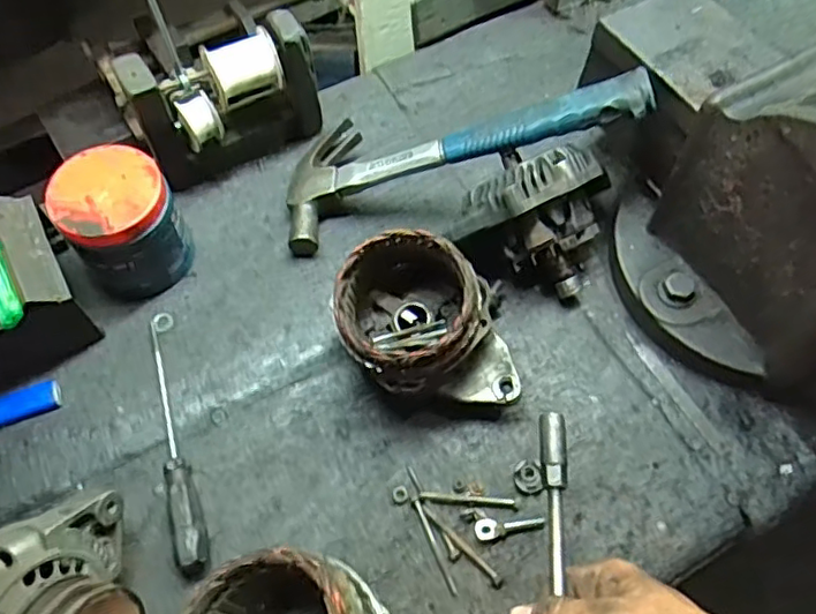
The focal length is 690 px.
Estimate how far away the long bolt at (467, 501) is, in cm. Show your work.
Edges: (417, 496), (517, 503)
Physical size across the line of sight ≈ 7.8 cm
Apparent size = sqrt((517 - 417)^2 + (503 - 496)^2) = 100 px
Distance = focal length * physical size / apparent size = 690 * 7.8 / 100 = 53.8 cm
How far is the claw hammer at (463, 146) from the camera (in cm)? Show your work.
Edges: (290, 218), (646, 68)
Physical size across the line of sight ≈ 34.0 cm
Apparent size = sqrt((646 - 290)^2 + (218 - 68)^2) = 386 px
Distance = focal length * physical size / apparent size = 690 * 34.0 / 386 = 60.8 cm
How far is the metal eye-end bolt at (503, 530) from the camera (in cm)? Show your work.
Edges: (473, 527), (543, 526)
Physical size across the line of sight ≈ 5.3 cm
Apparent size = sqrt((543 - 473)^2 + (527 - 526)^2) = 70 px
Distance = focal length * physical size / apparent size = 690 * 5.3 / 70 = 52.2 cm
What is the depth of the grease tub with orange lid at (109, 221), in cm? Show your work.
Edges: (75, 154), (173, 285)
Physical size across the line of sight ≈ 14.4 cm
Apparent size = sqrt((173 - 75)^2 + (285 - 154)^2) = 164 px
Distance = focal length * physical size / apparent size = 690 * 14.4 / 164 = 60.6 cm
